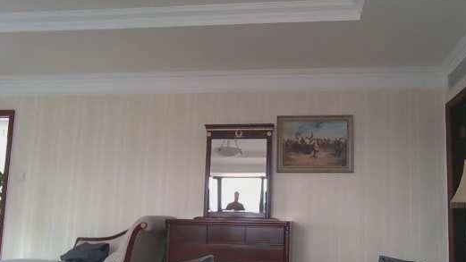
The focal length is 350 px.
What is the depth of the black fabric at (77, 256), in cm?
326.7
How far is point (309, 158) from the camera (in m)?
3.683
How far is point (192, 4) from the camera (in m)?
2.802
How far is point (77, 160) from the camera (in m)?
3.928
